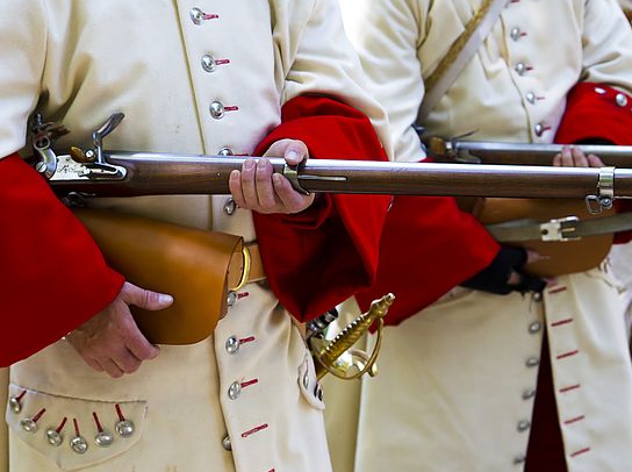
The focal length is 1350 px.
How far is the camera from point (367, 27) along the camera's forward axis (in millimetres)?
3271

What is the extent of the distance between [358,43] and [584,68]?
0.63 metres

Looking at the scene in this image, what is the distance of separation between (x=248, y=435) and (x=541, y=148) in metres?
1.12

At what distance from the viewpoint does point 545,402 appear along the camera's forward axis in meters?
3.59

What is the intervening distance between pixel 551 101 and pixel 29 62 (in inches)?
58.8

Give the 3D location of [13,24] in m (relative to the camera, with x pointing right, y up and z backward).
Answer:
(-0.52, 0.36, -2.31)

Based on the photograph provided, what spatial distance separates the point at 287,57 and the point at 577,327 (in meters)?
1.27

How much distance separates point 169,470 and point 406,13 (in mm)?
1357

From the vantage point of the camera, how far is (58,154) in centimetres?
243

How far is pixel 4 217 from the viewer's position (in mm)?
2228

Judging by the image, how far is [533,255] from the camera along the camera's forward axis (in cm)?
337

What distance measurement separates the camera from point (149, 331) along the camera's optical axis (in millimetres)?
2388

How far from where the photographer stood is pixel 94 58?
238 centimetres

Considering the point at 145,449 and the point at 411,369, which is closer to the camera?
the point at 145,449

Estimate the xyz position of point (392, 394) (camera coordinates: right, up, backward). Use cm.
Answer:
(20, -41, -352)

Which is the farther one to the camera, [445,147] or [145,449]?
[445,147]

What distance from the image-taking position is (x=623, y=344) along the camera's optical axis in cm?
358

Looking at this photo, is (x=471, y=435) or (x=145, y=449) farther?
(x=471, y=435)

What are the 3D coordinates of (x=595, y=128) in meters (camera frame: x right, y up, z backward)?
(0.68, 0.26, -3.30)

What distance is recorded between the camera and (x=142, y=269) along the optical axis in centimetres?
237

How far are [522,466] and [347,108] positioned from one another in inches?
50.7
